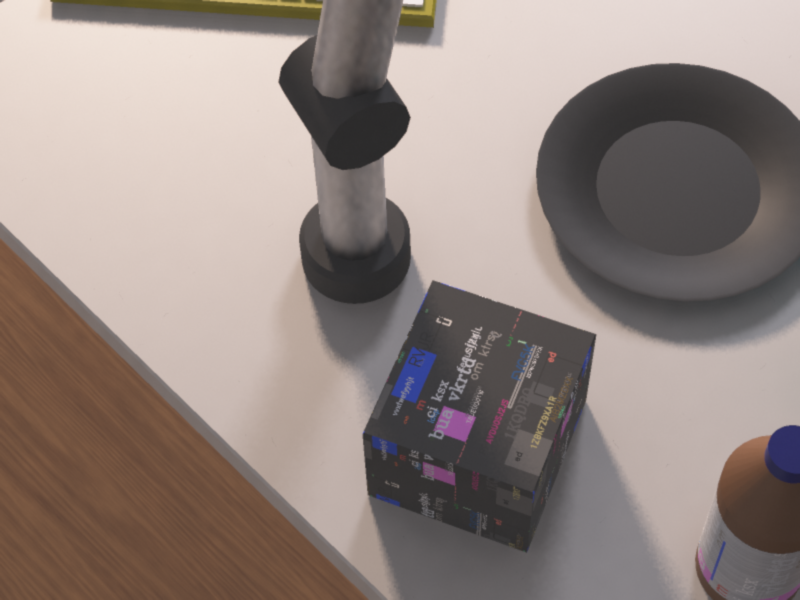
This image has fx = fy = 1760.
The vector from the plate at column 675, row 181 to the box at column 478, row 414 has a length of 1 foot.
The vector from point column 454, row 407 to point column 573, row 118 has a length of 1 foot.
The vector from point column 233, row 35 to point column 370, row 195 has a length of 1 foot.
